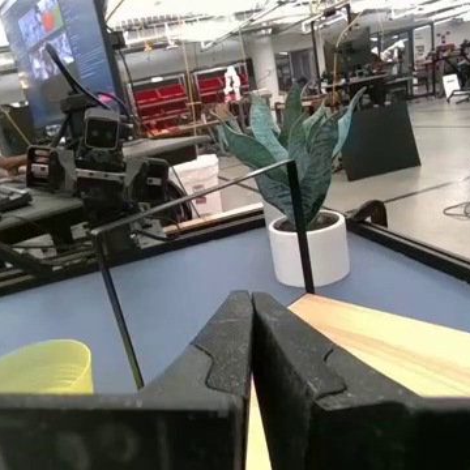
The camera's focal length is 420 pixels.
Query: Splitting the photo down the middle, which half would be safe to throw away if the part of the yellow bowl at pixel column 45, row 367 is needed, left or right?
Result: right
Query: Rotate the picture 90 degrees clockwise: which edge, bottom or top, is the potted plant at pixel column 308, row 139 now closer to?
Result: bottom
